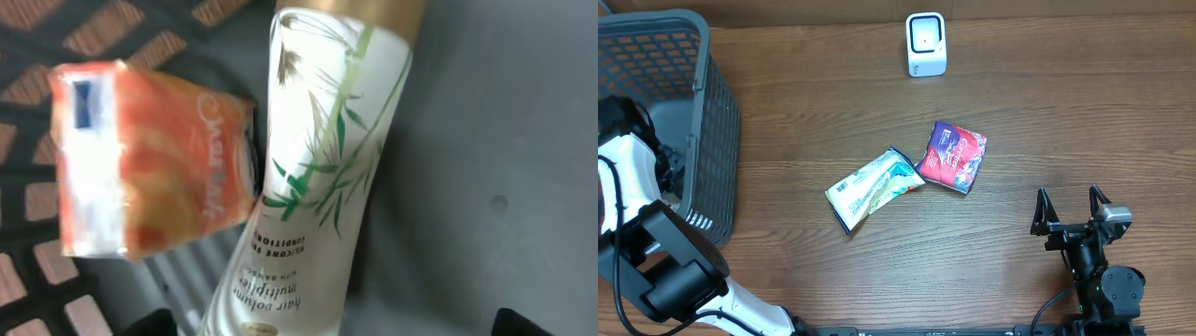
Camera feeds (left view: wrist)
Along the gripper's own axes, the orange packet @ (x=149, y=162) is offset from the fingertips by 48 millimeters to the left, 38 millimeters up and 23 millimeters forward.
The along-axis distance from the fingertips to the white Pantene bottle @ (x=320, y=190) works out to 37 millimeters.
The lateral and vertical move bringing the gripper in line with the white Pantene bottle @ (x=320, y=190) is 1 millimeter to the left and 24 millimeters up.
